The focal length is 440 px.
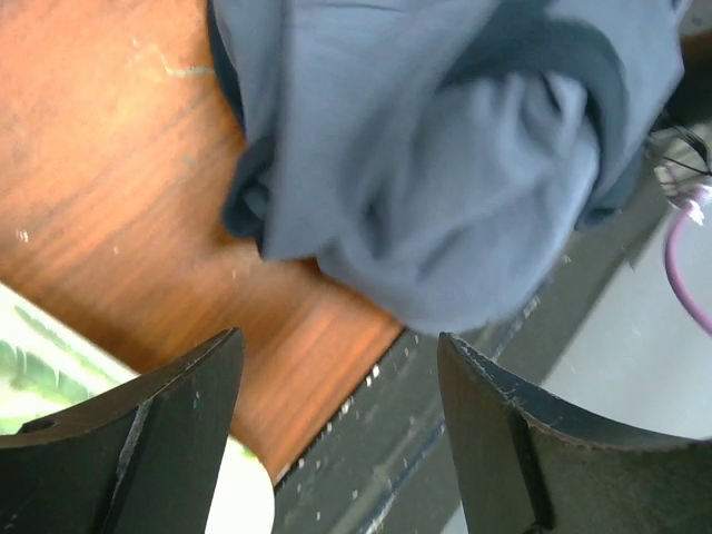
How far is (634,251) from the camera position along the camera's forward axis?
0.327 metres

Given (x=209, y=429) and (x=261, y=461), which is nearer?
(x=209, y=429)

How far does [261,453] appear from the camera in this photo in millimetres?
213

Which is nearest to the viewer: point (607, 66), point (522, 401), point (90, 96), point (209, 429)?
point (522, 401)

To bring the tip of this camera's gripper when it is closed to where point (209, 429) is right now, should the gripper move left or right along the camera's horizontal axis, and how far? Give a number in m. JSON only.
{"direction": "left", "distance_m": 0.033}

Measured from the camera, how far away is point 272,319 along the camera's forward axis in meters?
0.208

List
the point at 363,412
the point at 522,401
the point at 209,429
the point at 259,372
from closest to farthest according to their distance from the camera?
1. the point at 522,401
2. the point at 209,429
3. the point at 259,372
4. the point at 363,412

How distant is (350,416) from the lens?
9.11 inches

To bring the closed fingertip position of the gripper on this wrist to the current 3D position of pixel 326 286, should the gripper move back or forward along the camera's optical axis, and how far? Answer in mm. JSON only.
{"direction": "forward", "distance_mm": 71}

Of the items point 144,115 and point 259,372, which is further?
point 259,372

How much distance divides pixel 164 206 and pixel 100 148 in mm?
31

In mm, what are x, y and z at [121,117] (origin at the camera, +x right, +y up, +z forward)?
(-96, 61, 171)

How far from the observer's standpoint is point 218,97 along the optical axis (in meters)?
0.186

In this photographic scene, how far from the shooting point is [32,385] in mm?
162

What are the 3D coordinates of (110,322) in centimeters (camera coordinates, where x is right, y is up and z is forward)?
(-10.4, -2.1, 17.6)

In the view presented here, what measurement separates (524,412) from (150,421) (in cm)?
7.1

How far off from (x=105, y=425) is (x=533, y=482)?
7.1 centimetres

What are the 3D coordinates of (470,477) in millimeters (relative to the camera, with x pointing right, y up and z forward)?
(26, -51, 107)

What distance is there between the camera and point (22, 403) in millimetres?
161

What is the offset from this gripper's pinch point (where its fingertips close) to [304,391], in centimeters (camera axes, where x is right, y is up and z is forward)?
(-2.2, -3.7, 7.1)

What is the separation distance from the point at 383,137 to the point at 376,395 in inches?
5.86

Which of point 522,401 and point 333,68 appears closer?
point 522,401

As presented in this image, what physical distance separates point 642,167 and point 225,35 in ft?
0.992

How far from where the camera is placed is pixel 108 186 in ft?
0.561

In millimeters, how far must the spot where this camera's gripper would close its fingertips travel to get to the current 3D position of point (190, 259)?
83

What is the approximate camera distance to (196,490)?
0.106 m

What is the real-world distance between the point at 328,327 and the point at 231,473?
0.080 meters
